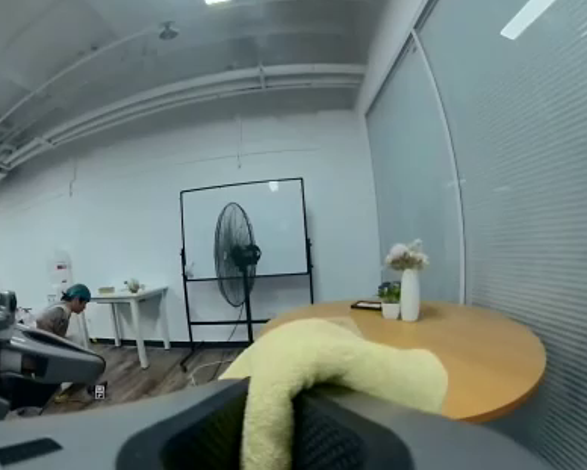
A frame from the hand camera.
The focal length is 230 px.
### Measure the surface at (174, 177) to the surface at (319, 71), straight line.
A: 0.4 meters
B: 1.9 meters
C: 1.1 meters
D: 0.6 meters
B

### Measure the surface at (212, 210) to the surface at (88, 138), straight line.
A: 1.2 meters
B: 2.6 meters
B

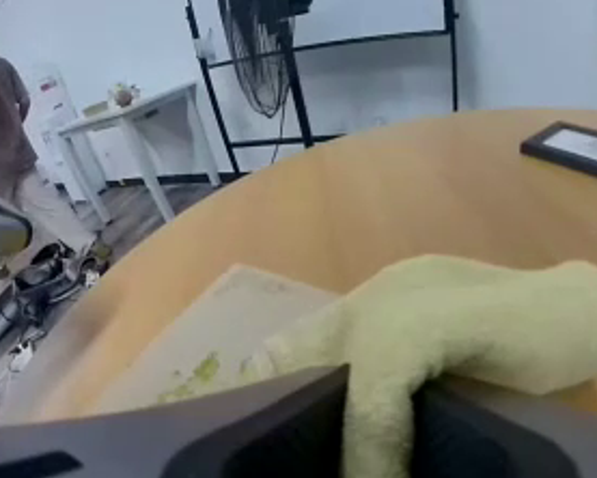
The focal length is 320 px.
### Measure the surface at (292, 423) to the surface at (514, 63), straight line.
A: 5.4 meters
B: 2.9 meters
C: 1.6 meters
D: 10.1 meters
C

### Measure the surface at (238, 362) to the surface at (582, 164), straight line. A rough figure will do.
0.4 meters.

